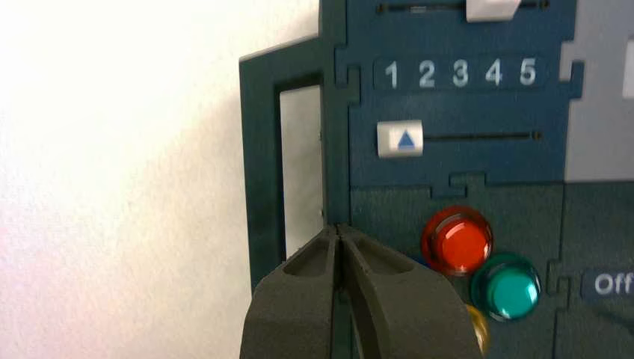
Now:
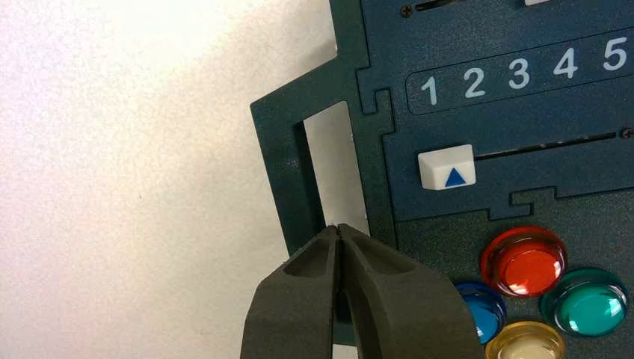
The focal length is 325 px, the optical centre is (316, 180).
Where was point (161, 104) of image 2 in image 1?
[38, 258]
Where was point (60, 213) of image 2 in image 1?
out of view
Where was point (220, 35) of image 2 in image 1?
[89, 199]
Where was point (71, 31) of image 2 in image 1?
out of view
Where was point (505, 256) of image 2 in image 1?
moved
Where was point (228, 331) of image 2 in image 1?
out of view
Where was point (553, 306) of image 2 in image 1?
moved
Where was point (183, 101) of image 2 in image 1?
[58, 254]
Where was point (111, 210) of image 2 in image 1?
out of view
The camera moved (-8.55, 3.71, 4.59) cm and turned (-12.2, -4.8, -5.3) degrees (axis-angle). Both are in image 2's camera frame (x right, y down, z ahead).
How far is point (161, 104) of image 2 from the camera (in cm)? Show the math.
Same point in image 1: (38, 258)
Lens distortion: small
Without the rotation = (38, 258) rotated by (12.2, 4.8, 5.3) degrees = (84, 162)
Parallax in x = 84 - 161 = -77 px
Pixels from centre = 84 - 316 = -232 px
Depth = (focal length * move right - pixels from centre * move ahead) / parallax = (325 * (-8.55) - (-232) * 4.59) / (-77) = (-2778.75 - (-1064.88)) / (-77) = -1713.87 / (-77) = 22.3 cm
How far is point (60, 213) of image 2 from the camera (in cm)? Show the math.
Same point in image 1: out of view, so can't triangulate
Depth ~ 25.0 cm
